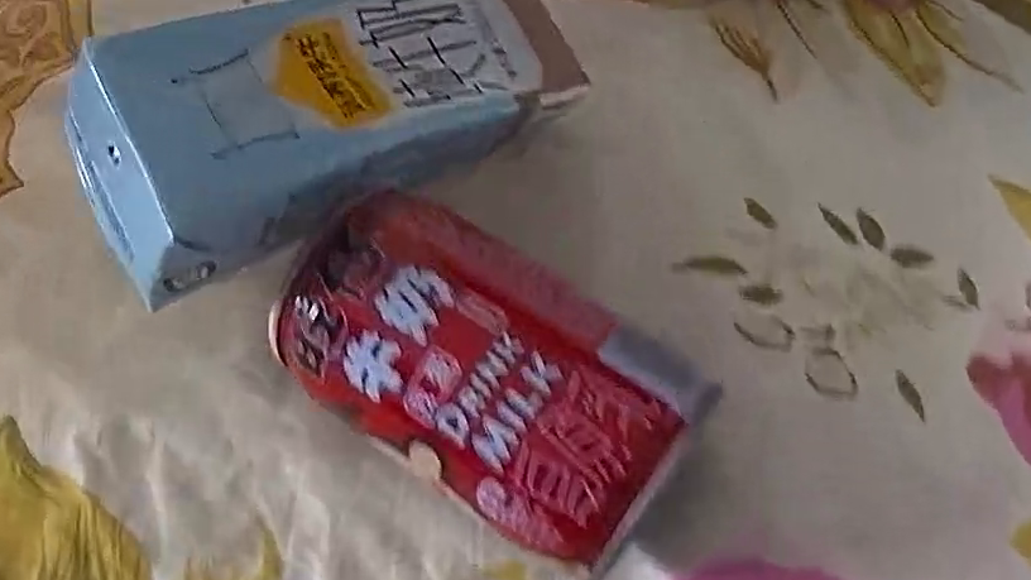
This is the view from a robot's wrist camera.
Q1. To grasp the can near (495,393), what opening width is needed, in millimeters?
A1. ~41 mm.

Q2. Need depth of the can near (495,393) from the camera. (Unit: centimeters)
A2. ~13.7 cm.

